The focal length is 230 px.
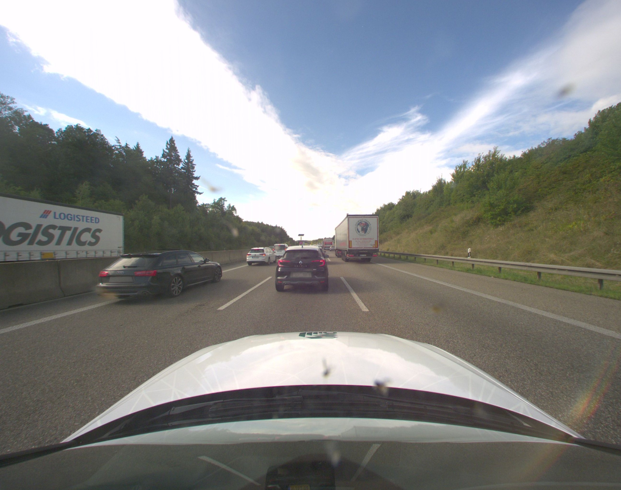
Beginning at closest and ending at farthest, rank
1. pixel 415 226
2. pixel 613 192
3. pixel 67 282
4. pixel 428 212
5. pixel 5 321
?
pixel 5 321, pixel 67 282, pixel 613 192, pixel 415 226, pixel 428 212

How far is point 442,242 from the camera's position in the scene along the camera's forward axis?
23.7 meters

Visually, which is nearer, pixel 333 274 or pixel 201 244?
pixel 333 274

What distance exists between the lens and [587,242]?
11.8 metres

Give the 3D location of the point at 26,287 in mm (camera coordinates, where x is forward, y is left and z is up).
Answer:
(6551, 8132, -1224)

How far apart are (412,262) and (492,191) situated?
9788 millimetres

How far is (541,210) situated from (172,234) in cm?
5549

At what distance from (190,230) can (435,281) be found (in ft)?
180

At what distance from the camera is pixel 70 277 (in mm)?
7700

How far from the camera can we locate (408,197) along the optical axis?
61323mm

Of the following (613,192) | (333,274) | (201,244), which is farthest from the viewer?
(201,244)

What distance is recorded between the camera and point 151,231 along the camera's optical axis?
42.7 meters

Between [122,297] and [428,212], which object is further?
[428,212]

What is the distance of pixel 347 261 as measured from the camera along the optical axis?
21.5 metres

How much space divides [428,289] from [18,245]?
18824 mm

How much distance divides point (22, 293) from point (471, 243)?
86.2ft

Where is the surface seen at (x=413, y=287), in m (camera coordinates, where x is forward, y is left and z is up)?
(8.22, -3.48, -1.54)

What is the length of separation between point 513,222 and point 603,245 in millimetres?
7855

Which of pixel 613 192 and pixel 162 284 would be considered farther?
pixel 613 192

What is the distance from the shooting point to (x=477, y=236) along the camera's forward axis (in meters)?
21.3

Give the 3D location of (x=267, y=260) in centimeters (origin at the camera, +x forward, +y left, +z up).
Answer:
(1866, 377, -137)

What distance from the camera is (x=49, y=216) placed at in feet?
41.9

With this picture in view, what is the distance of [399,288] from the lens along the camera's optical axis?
814 cm
